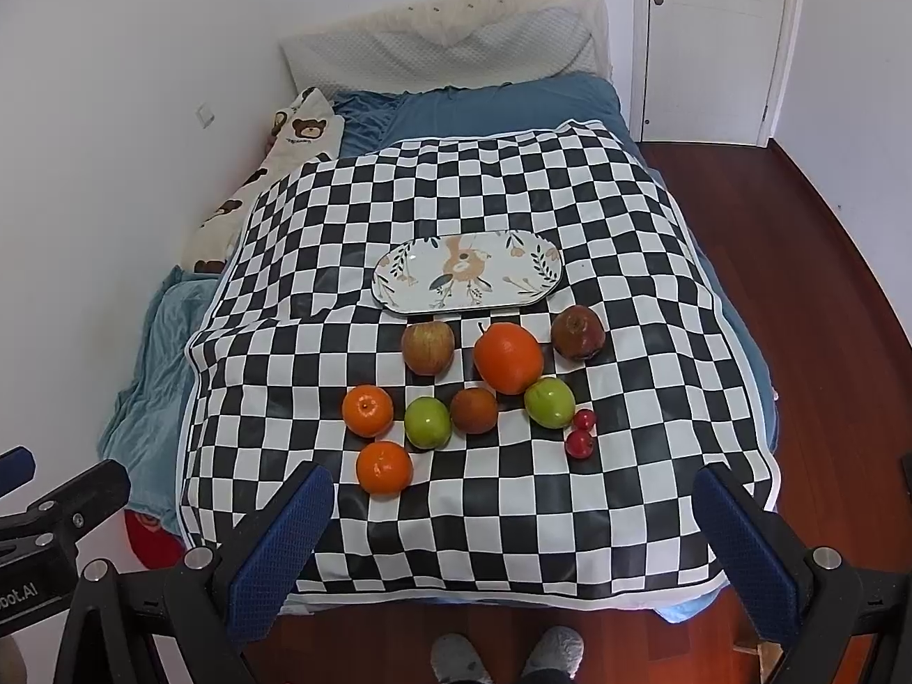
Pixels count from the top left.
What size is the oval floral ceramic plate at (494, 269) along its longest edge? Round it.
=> It measures roughly 28 centimeters.
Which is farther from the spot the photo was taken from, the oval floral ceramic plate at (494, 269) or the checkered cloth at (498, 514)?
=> I'd go with the oval floral ceramic plate.
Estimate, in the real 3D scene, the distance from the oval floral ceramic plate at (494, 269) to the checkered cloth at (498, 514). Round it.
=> About 36 centimeters apart.
